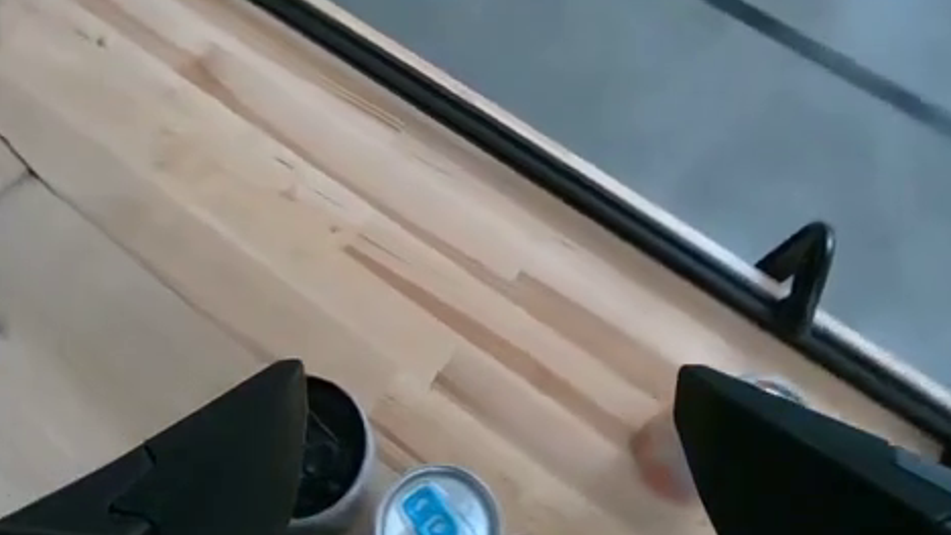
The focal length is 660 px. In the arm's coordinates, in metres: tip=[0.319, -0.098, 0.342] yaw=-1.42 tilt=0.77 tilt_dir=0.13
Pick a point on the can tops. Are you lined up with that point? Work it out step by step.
Can tops: at (433, 519)
Spot straight below the gripper: (459, 489)
Offset right in the picture ≈ -0.010 m
Offset up in the picture ≈ -0.012 m
Picture right, in the arm's axes = (cos(yaw), sin(yaw)) = (cos(-1.42), sin(-1.42)) = (0.150, -0.989)
Picture up, in the arm's axes = (-sin(yaw), cos(yaw)) = (0.989, 0.150)
Move = offset right × picture right + offset up × picture up = -0.010 × (0.150, -0.989) + (-0.012) × (0.989, 0.150) = (-0.013, 0.008) m
Goal = tip + move = (0.319, -0.098) + (-0.013, 0.008) = (0.306, -0.090) m
Distance to move = √((-0.013)² + 0.008²) = 0.015 m
Lined up (within 0.02 m)? 0.015 < 0.02, so yes
